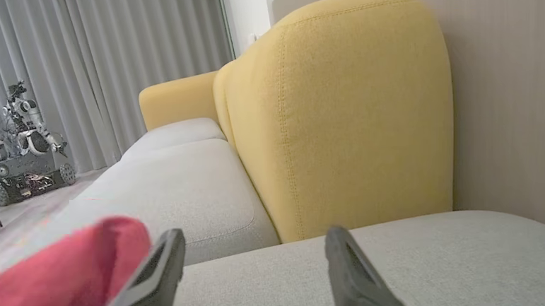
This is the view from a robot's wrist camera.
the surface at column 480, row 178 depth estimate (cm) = 58.9
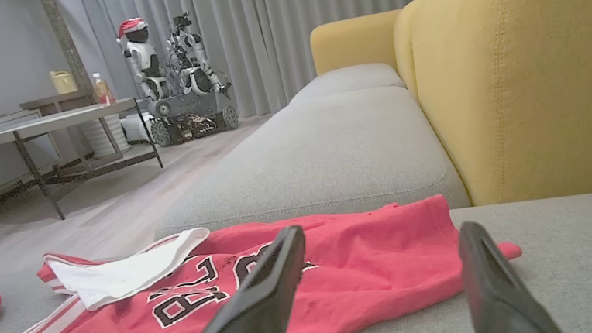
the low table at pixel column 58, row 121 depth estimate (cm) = 205.7
